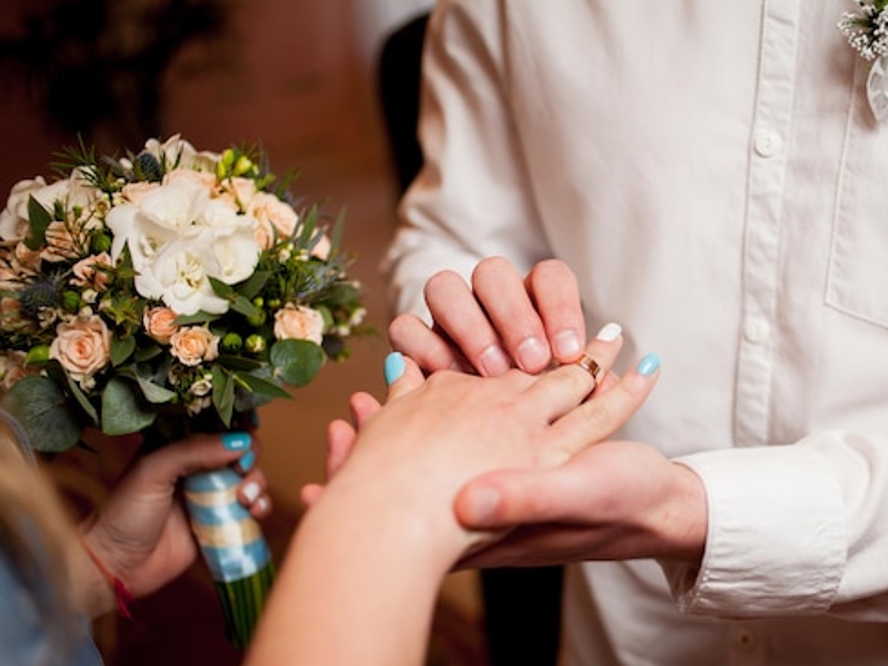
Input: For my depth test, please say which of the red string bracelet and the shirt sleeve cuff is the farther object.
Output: red string bracelet
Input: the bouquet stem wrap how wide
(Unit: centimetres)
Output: 3.6
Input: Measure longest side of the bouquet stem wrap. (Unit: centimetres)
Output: 10.5
